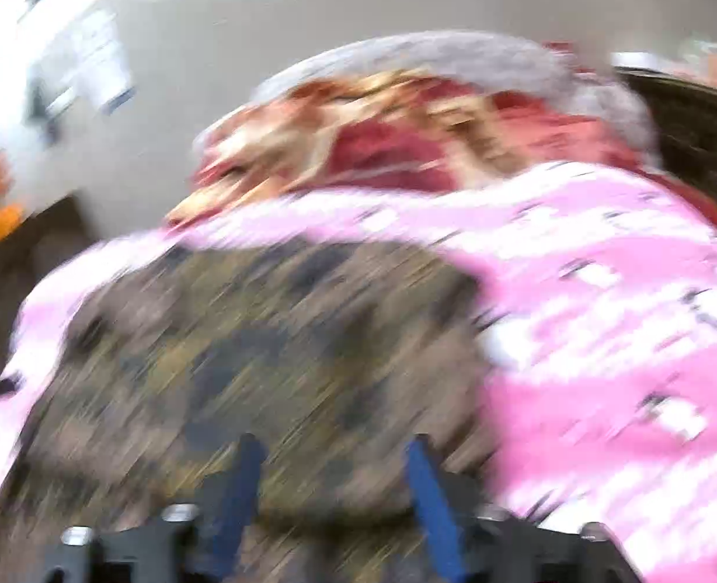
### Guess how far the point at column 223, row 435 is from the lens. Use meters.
The camera is 0.196 meters from the point at column 223, row 435.

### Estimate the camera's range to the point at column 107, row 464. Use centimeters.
18.8 centimeters or so.

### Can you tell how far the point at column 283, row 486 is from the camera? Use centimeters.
About 16.5 centimeters from the camera.

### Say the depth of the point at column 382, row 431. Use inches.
Roughly 7.2 inches.

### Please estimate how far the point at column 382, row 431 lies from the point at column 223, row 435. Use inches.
Best guess: 3.8 inches.

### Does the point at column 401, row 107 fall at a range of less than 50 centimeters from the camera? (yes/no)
No.

